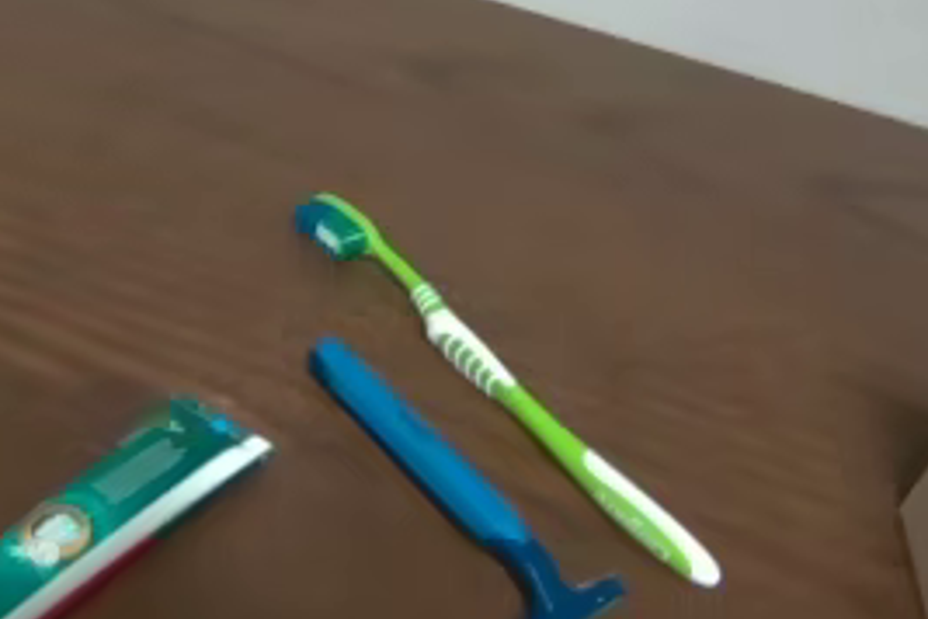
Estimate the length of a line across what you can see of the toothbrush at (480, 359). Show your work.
Physical size ≈ 18.2 cm
Endpoints: (309, 202), (718, 579)
Size in pixels = √((718 - 309)² + (579 - 202)²) = 556 px
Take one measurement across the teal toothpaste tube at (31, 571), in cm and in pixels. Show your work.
Physical size ≈ 2.0 cm
Endpoints: (4, 537), (61, 607)
Size in pixels = √((61 - 4)² + (607 - 537)²) = 90 px
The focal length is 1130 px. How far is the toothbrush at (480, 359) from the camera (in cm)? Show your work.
Depth = focal length · physical size / size in pixels = 1130 · 18.2 / 556 = 37.0 cm
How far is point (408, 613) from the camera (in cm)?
28.5
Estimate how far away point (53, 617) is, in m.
0.252
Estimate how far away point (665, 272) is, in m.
0.442
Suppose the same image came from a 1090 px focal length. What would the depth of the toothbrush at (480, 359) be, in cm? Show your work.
Depth = focal length · physical size / size in pixels = 1090 · 18.2 / 556 = 35.7 cm
